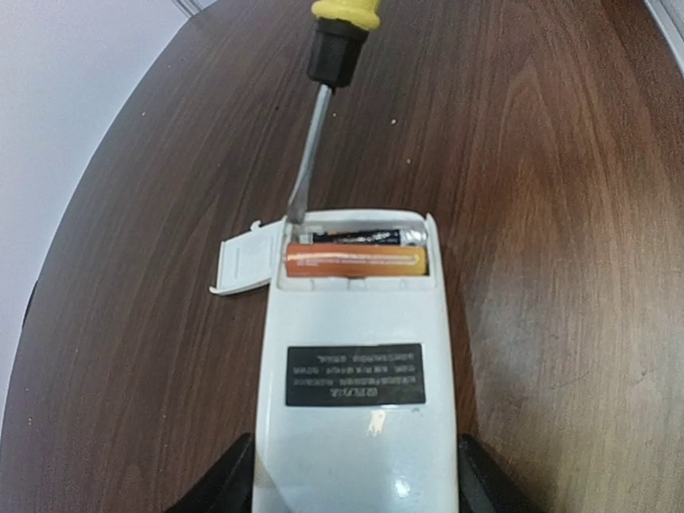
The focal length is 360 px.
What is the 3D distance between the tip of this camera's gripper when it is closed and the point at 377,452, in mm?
15

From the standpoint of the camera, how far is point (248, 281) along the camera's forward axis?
172mm

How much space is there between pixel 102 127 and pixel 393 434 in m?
0.67

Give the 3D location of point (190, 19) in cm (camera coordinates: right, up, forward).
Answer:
(-32.7, 50.5, 56.5)

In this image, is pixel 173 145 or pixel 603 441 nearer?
pixel 603 441

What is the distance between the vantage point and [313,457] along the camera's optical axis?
81 millimetres

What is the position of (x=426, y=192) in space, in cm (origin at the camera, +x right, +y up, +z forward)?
(3.3, 3.2, 15.0)

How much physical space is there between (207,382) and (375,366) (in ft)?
0.37

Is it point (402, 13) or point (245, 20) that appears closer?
point (402, 13)

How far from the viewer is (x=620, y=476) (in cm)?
7.8

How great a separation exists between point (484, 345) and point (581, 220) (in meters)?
0.06

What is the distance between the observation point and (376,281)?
0.11 m

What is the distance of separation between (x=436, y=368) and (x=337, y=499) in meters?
0.04

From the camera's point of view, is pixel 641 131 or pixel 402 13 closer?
pixel 641 131

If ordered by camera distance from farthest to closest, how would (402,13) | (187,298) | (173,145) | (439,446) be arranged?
(173,145), (402,13), (187,298), (439,446)

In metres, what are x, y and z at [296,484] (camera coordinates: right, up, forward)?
(-0.013, -0.054, 0.077)

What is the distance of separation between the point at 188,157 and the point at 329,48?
226 mm

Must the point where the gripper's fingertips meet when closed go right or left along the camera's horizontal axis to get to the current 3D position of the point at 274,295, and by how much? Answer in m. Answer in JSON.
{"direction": "left", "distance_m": 0.024}

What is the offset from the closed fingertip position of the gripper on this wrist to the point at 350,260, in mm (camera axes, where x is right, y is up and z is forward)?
(-1, 55, 16)

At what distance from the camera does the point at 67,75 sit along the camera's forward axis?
0.42 metres

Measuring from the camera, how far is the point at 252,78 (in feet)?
0.90

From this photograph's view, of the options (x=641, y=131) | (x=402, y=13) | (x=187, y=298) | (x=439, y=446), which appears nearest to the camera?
(x=439, y=446)

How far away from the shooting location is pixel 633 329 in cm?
9.3

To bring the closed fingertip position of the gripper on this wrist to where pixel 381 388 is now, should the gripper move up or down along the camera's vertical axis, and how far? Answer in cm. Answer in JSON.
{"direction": "up", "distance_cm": 2.2}

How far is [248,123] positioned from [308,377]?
212 mm

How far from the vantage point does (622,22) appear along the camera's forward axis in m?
0.13

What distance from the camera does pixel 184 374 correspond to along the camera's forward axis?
0.578 feet
